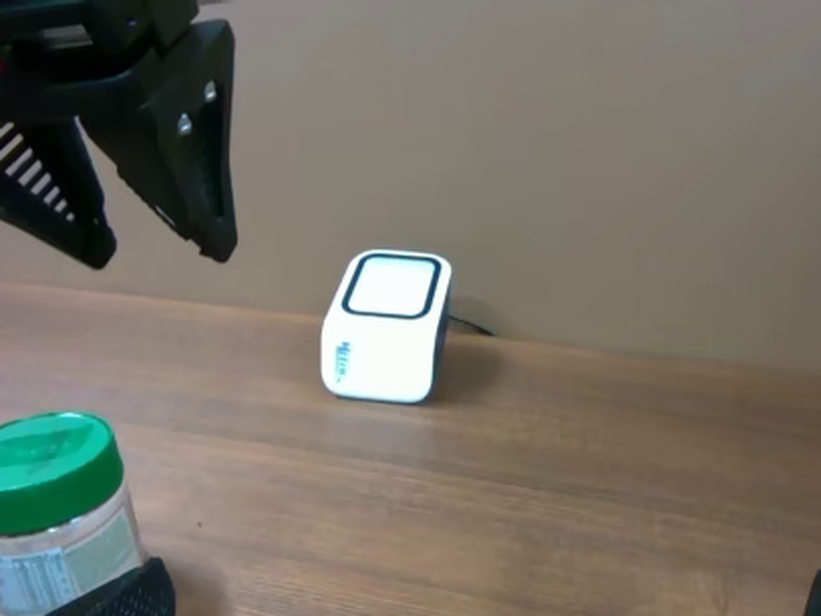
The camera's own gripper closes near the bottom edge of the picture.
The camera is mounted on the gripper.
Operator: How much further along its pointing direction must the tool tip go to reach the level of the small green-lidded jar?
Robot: 15.5 cm
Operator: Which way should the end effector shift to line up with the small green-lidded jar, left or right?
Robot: left
